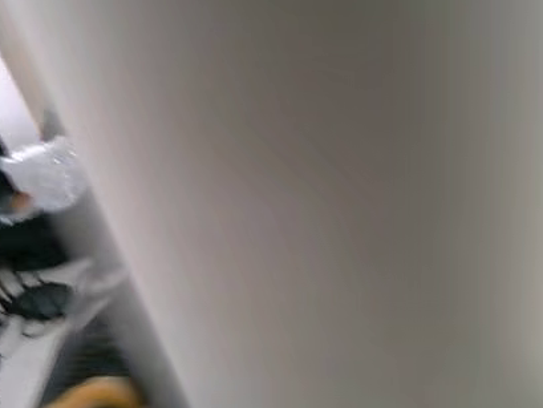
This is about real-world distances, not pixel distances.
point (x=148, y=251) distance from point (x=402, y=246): 3.0 cm
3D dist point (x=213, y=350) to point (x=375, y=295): 2.2 cm
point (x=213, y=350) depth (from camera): 6.9 cm
